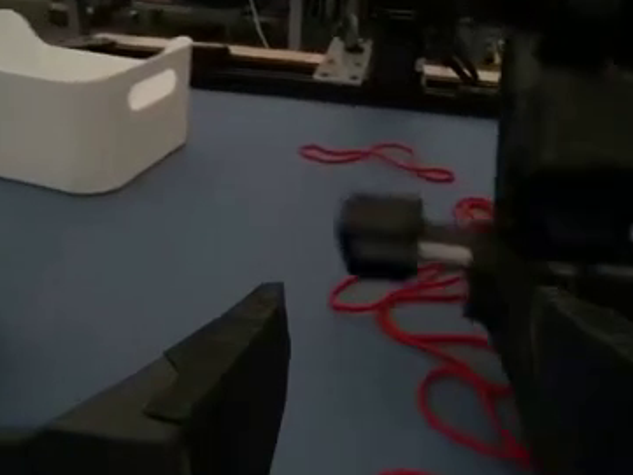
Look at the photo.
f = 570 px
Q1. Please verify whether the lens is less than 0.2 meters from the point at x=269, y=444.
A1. Yes.

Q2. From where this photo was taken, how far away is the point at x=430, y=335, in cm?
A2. Looks like 28.2 centimeters.

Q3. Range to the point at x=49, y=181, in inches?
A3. Looks like 15.4 inches.

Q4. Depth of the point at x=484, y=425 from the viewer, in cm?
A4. The depth is 23.7 centimeters.

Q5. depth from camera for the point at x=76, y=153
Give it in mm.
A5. Around 371 millimeters.

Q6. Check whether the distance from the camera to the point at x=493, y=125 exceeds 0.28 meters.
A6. Yes.

